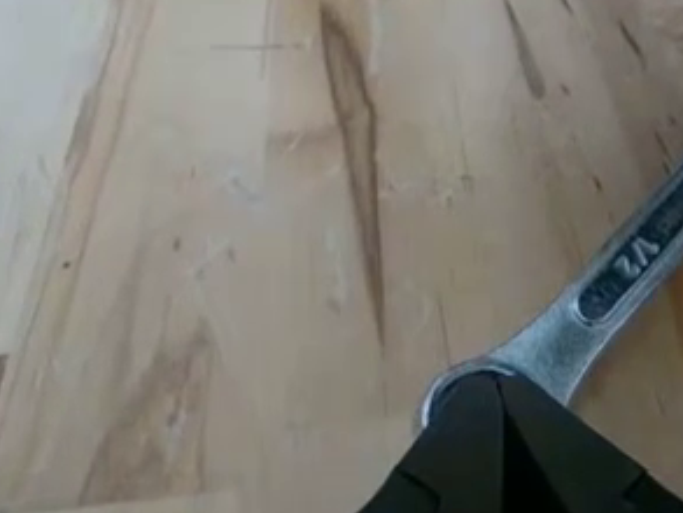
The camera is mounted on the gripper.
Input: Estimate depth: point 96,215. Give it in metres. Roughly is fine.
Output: Its depth is about 0.16 metres.
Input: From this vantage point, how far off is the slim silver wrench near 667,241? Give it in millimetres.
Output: The camera is 120 millimetres from the slim silver wrench near 667,241.
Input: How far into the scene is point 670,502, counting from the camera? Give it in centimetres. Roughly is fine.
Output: It's 6 centimetres away.
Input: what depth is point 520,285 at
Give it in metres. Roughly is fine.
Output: It's roughly 0.13 metres from the lens.
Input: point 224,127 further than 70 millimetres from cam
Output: yep
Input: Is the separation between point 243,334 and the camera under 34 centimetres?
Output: yep
